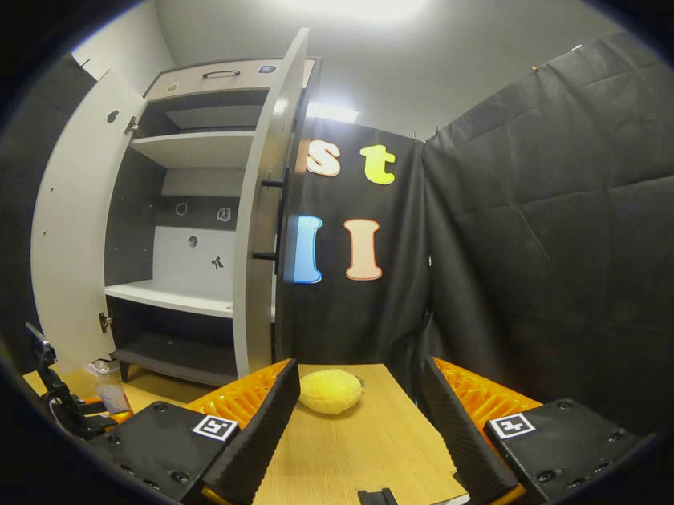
Query: What is the distance between the camera and the spot at x=483, y=135?
Result: About 80.7 cm
Query: how far away is the spot at x=531, y=375 from the camera in this shot
Result: About 51.4 cm
Query: distance the spot at x=227, y=399 and the spot at x=483, y=135
Result: About 113.7 cm
